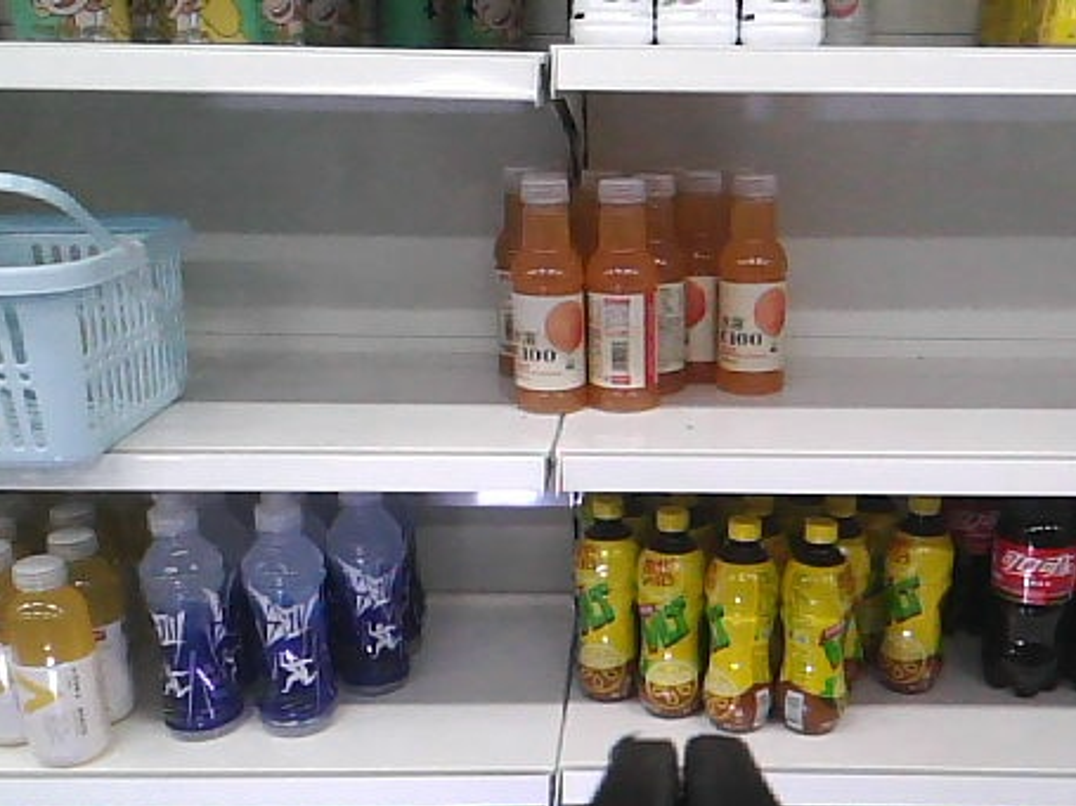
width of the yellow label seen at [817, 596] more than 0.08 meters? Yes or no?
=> no
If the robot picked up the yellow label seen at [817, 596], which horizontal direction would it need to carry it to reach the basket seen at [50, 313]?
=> left
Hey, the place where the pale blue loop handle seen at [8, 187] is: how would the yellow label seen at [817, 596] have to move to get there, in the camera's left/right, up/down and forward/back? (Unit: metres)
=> left by 0.582 meters, up by 0.294 meters and back by 0.234 meters
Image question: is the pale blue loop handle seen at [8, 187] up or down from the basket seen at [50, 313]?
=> up
